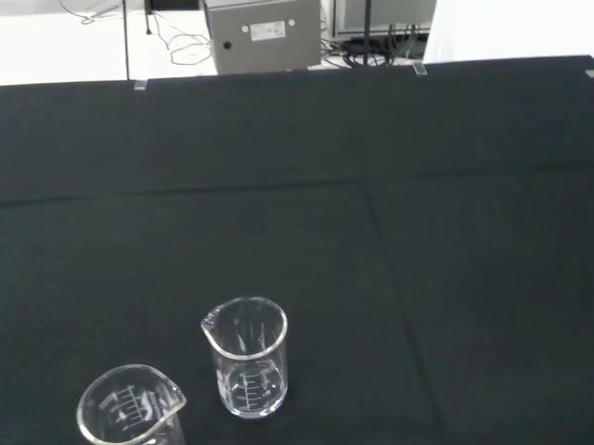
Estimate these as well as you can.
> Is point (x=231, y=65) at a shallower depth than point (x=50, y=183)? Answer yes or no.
No.
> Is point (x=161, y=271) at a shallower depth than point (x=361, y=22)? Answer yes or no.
Yes.
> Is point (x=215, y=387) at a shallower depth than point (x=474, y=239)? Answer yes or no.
Yes.
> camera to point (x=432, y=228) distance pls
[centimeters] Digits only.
71
